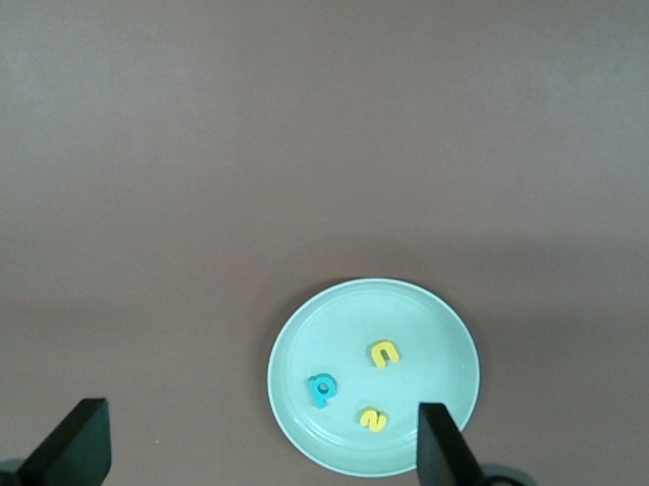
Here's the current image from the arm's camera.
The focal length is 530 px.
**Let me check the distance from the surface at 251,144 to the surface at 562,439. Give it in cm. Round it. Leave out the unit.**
43

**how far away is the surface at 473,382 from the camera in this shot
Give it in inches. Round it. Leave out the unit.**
20

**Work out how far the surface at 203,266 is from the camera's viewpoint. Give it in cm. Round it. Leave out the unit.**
50

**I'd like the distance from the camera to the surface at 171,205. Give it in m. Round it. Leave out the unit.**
0.48

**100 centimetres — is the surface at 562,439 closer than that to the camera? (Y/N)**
Y

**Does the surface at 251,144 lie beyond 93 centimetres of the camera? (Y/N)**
N

